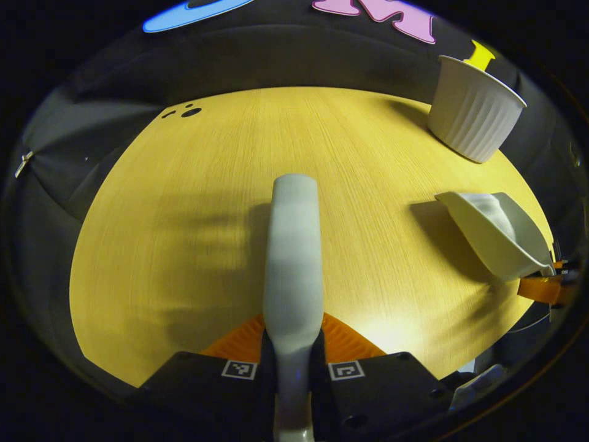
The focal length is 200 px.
[INFO] the surface at column 246, row 275 → the surface at column 212, row 293 length: 3.8 centimetres
[INFO] nearer item, the surface at column 146, row 230 vs the surface at column 212, row 293: the surface at column 212, row 293
[INFO] greater camera distance (the surface at column 327, row 250, the surface at column 408, row 199): the surface at column 408, row 199
